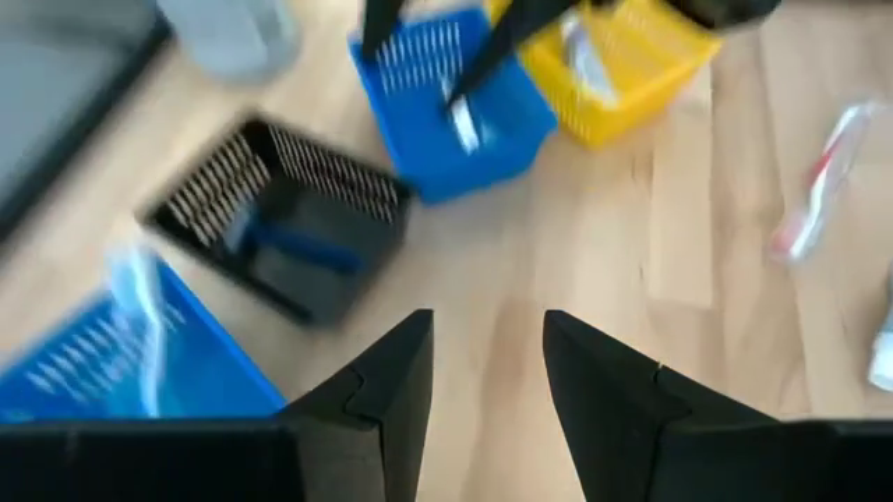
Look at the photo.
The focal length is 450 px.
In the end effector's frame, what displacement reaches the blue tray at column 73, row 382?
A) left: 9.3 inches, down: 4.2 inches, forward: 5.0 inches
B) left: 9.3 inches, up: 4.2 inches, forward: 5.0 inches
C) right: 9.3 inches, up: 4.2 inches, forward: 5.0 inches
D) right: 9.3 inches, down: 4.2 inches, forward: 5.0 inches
A)
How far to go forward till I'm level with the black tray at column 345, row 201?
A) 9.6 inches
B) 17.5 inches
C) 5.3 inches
A)
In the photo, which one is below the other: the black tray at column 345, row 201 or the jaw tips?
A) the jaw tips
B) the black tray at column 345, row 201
A)
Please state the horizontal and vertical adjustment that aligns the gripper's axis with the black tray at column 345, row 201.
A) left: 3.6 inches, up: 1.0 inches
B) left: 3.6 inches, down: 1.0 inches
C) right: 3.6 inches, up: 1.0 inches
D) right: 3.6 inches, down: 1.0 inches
B)
